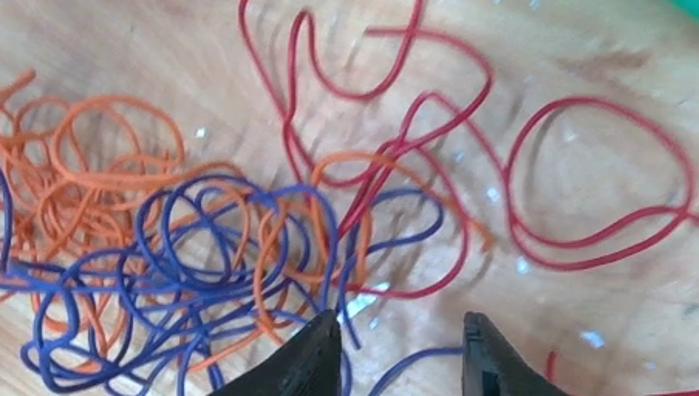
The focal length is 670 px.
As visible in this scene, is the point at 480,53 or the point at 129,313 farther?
the point at 129,313

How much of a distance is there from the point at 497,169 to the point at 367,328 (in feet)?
0.192

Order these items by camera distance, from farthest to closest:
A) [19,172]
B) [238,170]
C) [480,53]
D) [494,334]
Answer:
[19,172] → [238,170] → [480,53] → [494,334]

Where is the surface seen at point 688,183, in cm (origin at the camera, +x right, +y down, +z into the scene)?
(8.5, -0.4, 15.8)

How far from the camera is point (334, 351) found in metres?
0.130

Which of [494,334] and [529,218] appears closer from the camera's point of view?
[494,334]

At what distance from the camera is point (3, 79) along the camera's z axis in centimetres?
25.2

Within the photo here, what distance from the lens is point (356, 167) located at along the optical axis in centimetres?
19.4

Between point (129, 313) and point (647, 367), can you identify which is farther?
point (129, 313)

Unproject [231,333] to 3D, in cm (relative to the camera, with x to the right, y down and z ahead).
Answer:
(-3.5, 4.1, 20.6)

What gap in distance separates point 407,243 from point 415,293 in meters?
0.014

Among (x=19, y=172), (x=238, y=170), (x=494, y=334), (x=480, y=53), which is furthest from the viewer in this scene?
(x=19, y=172)

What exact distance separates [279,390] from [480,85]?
11.3 cm

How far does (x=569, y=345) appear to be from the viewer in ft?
0.548

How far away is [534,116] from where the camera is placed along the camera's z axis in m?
0.171

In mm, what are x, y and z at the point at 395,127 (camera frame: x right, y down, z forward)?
(14, -20, 191)

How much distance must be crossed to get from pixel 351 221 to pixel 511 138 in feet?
0.167

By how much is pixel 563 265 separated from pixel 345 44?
0.090 m

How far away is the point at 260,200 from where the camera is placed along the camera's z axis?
0.201m

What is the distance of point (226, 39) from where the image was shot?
0.216m

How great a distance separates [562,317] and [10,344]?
0.625 ft

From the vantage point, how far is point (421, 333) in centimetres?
18.3

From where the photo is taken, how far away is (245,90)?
212 mm
